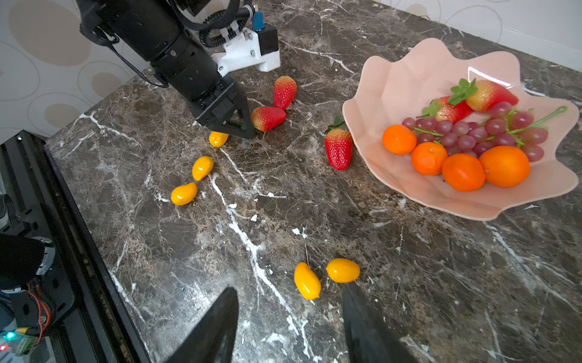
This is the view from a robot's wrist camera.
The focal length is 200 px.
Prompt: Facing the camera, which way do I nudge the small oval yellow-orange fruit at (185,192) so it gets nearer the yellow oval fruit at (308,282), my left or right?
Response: left

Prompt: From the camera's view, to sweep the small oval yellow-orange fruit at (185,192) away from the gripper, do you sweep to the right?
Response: no

